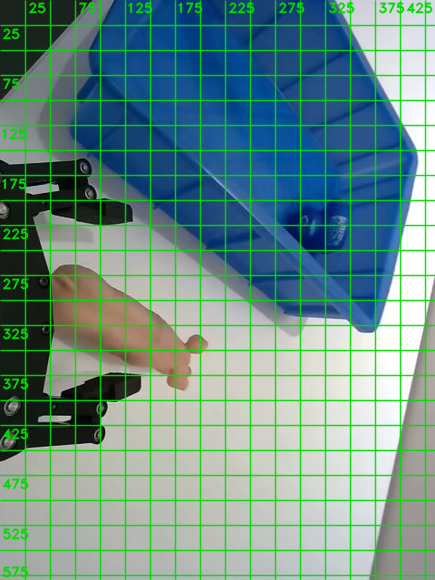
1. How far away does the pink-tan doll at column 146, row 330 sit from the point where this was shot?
16.9 centimetres
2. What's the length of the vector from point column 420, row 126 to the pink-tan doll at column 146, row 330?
51.6 centimetres
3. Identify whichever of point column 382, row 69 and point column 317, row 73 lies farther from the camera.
Point column 382, row 69
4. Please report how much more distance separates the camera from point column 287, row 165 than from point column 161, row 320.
12.4 centimetres
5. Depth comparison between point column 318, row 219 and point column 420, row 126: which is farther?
Point column 420, row 126
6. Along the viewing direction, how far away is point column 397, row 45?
45.8 centimetres
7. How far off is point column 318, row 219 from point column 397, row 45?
34.3 centimetres
